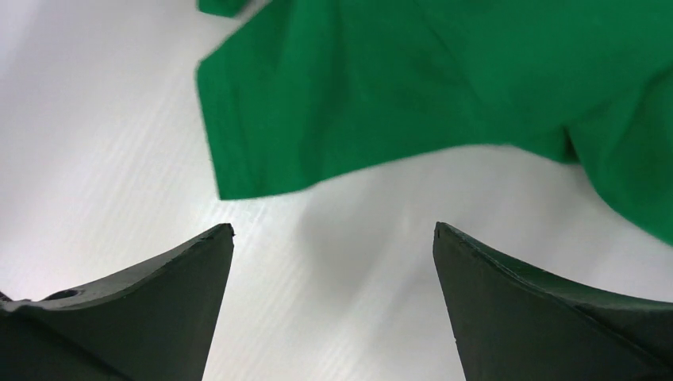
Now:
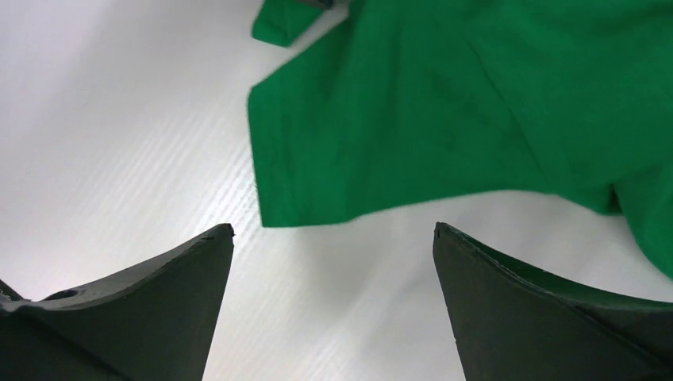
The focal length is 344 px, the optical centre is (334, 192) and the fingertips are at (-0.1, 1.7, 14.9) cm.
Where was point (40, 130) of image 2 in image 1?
out of view
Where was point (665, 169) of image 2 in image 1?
[613, 105]
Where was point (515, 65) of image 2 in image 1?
[458, 14]
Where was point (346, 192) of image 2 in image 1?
[300, 158]
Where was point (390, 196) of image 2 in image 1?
[346, 160]
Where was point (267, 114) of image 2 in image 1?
[217, 86]
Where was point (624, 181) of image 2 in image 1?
[575, 123]
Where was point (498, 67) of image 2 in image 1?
[441, 16]
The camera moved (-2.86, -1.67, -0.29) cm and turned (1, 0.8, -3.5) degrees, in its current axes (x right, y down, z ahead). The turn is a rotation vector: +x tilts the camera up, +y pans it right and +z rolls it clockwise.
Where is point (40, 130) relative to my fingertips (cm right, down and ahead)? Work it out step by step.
Match in image 1: out of view, so can't triangulate
Estimated depth ≈ 22.8 cm
Right of the camera ≈ -19.8 cm
Down from the camera ≈ -4.1 cm
From the fingertips = (right, down, depth) - fingertips = (-19.8, -4.1, 22.8) - (-0.1, 1.7, 14.9) = (-19.7, -5.8, 7.9) cm
If I closed now, would that point be between the fingertips? no
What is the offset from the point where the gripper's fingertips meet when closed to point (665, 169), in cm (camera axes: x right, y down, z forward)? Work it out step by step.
Match in image 1: (613, 105)
Lens distortion: small
Without the rotation = (613, 105) rotated by (-1, -0.8, 3.5) degrees = (609, 129)
Shift in x = 609 - 665 = -56 px
Pixels from centre = 609 - 334 = 275 px
Depth = (focal length × move right - pixels from centre × move ahead) / shift = (344 × (-2.86) - 275 × (-0.29)) / (-56) = (-983.84 - (-79.75)) / (-56) = -904.09 / (-56) = 16.1 cm
Right of the camera ≈ 15.7 cm
Down from the camera ≈ -1.1 cm
From the fingertips = (right, down, depth) - fingertips = (15.7, -1.1, 16.1) - (-0.1, 1.7, 14.9) = (15.8, -2.8, 1.2) cm
If I closed now, would that point be between the fingertips? no
